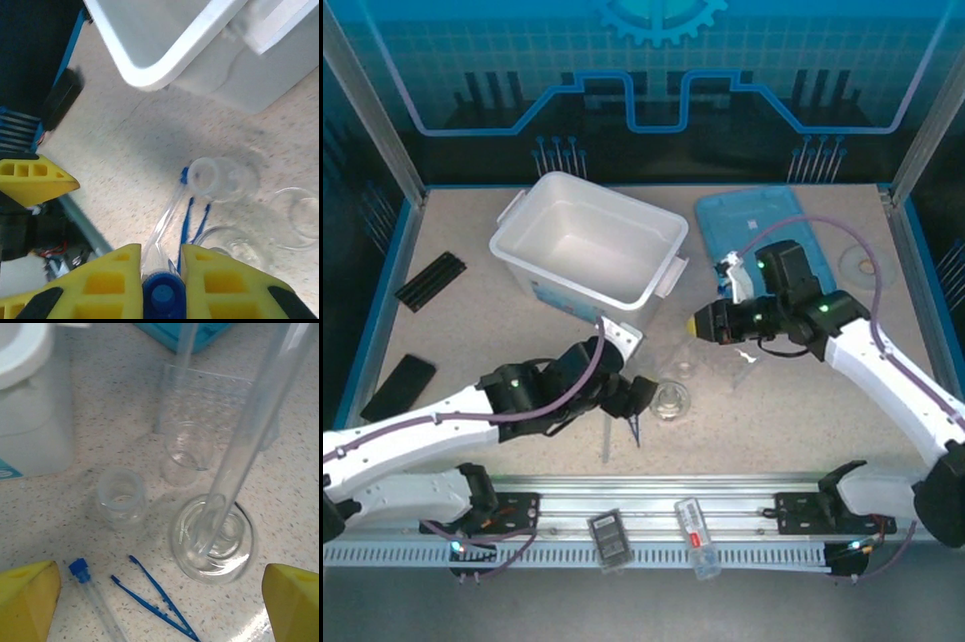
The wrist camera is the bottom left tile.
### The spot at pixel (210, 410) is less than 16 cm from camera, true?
no

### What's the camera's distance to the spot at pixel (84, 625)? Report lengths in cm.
23.0 cm, roughly.

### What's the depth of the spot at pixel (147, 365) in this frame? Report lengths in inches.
13.4 in.

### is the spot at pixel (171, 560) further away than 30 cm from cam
no

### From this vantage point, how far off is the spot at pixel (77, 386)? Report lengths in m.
It's 0.320 m away.

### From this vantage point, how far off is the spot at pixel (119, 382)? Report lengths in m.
Close to 0.327 m.

